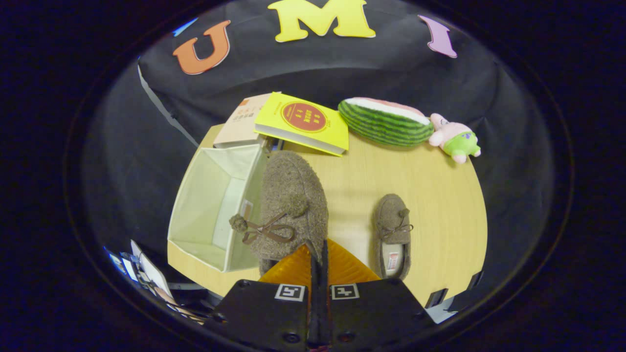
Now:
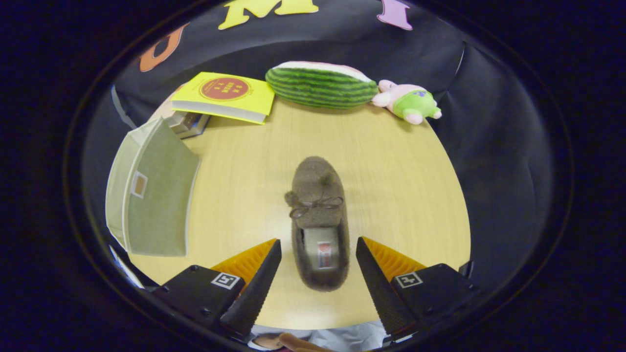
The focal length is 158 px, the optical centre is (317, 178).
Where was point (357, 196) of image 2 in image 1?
[415, 222]
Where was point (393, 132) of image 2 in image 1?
[442, 168]
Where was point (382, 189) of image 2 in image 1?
[430, 217]
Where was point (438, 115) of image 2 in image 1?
[478, 154]
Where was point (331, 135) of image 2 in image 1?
[398, 171]
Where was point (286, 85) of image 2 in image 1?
[363, 124]
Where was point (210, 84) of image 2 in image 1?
[289, 110]
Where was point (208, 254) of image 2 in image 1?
hidden
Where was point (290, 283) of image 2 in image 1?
hidden
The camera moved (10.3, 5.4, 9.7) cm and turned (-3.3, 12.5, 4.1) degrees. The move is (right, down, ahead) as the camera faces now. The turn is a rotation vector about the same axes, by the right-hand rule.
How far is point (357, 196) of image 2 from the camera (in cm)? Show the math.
Match in image 1: (415, 222)
Lens distortion: too large to triangulate
Depth by eye ≈ 28.3 cm
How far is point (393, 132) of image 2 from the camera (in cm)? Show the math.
Match in image 1: (442, 168)
Lens distortion: too large to triangulate
Depth by eye ≈ 38.2 cm
